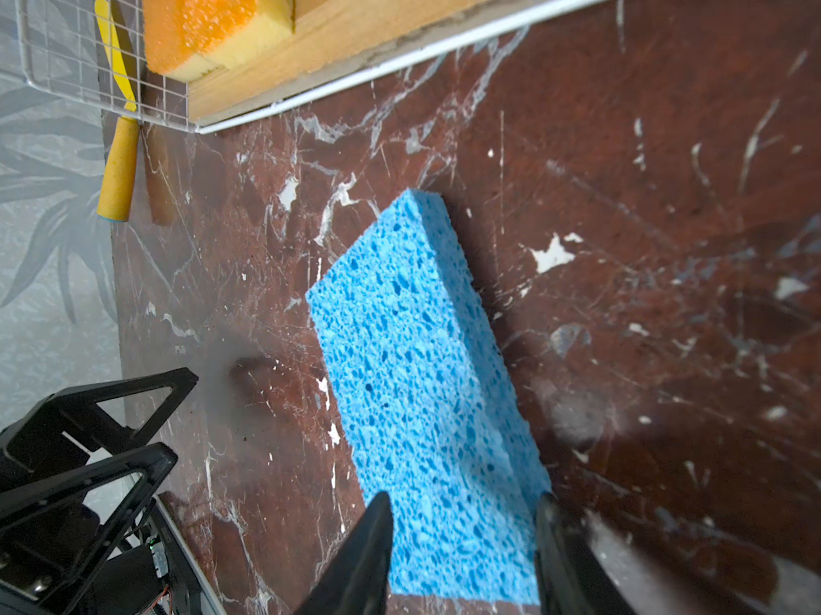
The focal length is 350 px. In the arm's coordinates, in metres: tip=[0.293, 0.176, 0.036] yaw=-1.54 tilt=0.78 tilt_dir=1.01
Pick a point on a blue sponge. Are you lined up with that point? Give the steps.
Blue sponge: at (442, 443)
Where the gripper would land if lowered vertically: (478, 489)
Error right in the picture ~ -0.014 m
Error up in the picture ~ 0.009 m
Picture right, in the arm's axes = (cos(yaw), sin(yaw)) = (cos(-1.54), sin(-1.54)) = (0.031, -1.000)
Picture up, in the arm's axes = (-sin(yaw), cos(yaw)) = (1.000, 0.031)
Move = error right * picture right + error up * picture up = -0.014 * (0.031, -1.000) + 0.009 * (1.000, 0.031) = (0.009, 0.014) m
Goal = tip + move = (0.293, 0.176) + (0.009, 0.014) = (0.302, 0.190) m
Length of the move = sqrt(0.009**2 + 0.014**2) = 0.017 m
Lined up (within 0.02 m)? 0.017 < 0.02, so yes
